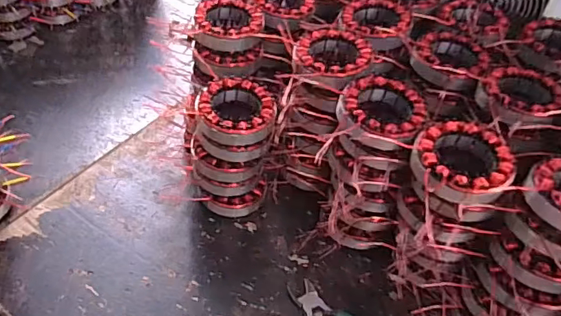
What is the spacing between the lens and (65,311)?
1.601 ft

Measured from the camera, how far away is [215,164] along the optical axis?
55.7 centimetres

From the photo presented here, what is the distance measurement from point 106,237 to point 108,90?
29.0 cm

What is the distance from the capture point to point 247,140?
52.6 cm

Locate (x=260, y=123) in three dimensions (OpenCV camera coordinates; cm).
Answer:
(-2.3, -3.6, 52.2)

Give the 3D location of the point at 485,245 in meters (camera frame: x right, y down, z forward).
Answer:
(0.200, 0.088, 0.513)

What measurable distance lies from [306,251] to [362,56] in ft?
0.76

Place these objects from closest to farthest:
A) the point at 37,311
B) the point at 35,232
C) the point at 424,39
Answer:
the point at 37,311 < the point at 35,232 < the point at 424,39

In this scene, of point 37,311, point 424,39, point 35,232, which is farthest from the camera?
point 424,39

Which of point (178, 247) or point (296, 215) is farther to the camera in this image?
point (296, 215)

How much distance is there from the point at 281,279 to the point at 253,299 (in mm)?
43

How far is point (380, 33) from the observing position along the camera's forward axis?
0.61m

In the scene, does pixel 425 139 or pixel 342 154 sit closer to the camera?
pixel 425 139

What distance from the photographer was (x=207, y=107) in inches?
20.81

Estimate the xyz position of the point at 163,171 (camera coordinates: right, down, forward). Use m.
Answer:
(-0.161, 0.020, 0.652)

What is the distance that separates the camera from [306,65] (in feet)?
1.81

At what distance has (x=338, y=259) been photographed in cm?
59.8

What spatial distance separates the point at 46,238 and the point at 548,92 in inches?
23.17

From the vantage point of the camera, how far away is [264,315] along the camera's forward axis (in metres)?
0.53

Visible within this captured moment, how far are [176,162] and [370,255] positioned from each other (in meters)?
0.28

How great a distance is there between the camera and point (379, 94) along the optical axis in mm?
540

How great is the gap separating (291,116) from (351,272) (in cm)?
19.7

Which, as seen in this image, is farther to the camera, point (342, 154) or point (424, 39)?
point (424, 39)
